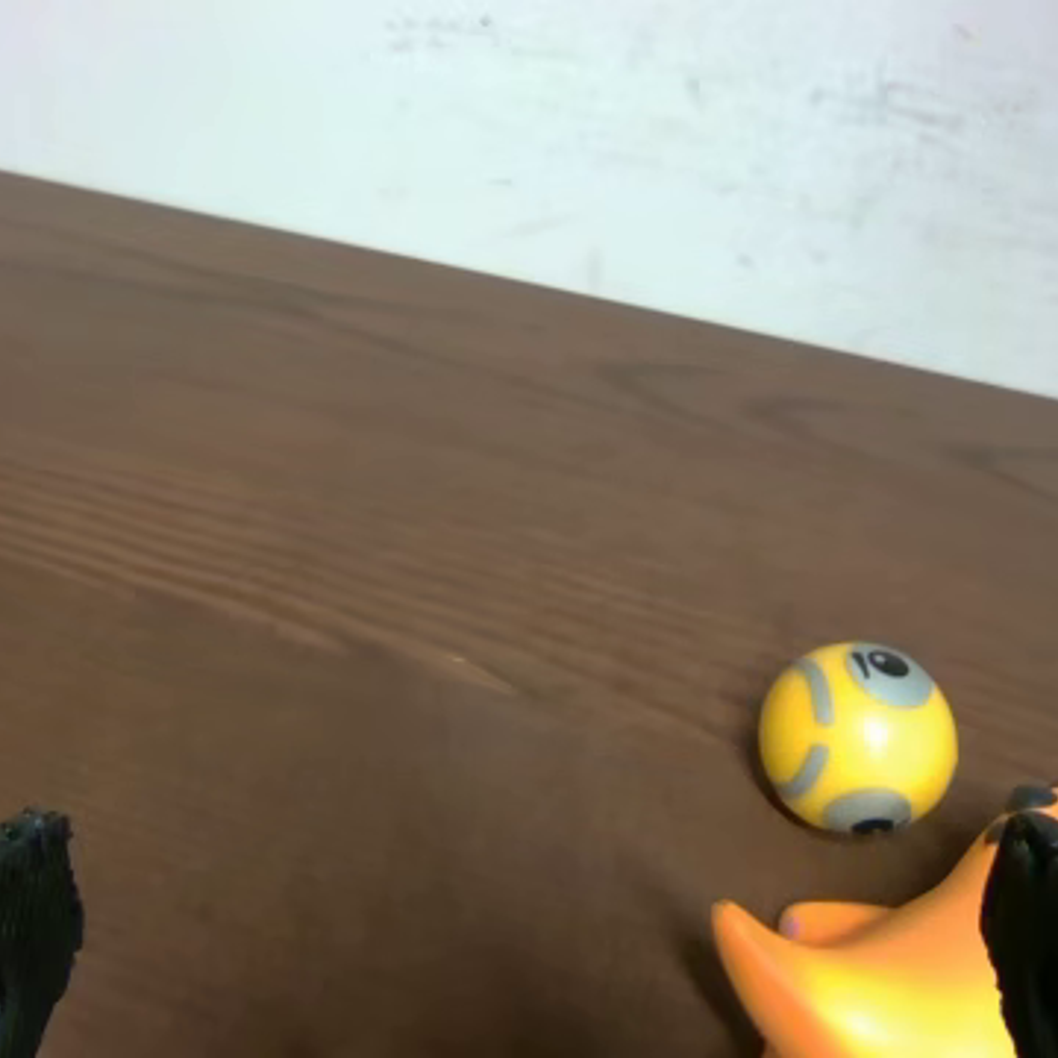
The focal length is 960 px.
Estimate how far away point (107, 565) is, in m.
0.356
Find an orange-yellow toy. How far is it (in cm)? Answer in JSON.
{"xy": [868, 985], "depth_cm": 20.1}
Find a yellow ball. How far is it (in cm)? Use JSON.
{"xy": [853, 715], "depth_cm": 27.3}
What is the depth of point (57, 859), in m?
0.094
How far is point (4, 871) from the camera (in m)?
0.085
